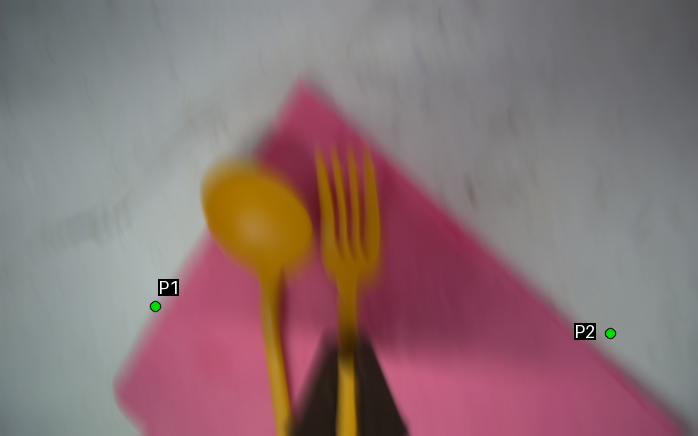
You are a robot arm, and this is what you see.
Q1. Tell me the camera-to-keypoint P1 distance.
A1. Approximately 0.125 m

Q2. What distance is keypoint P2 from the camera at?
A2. Approximately 0.087 m

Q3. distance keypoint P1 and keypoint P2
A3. Approximately 0.196 m

